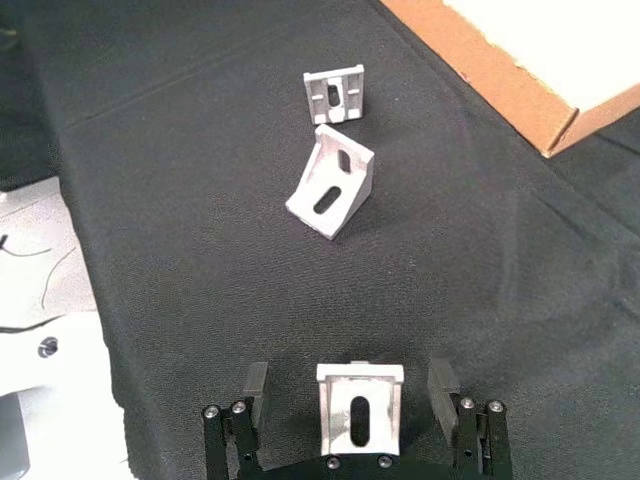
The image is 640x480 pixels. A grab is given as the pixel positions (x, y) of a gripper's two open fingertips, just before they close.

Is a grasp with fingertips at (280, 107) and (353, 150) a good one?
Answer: No

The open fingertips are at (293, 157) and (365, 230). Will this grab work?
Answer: Yes

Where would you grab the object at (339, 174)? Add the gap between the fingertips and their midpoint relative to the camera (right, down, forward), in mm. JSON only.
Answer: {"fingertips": [[293, 167], [369, 219]], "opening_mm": 57, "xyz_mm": [6, -28, 229]}

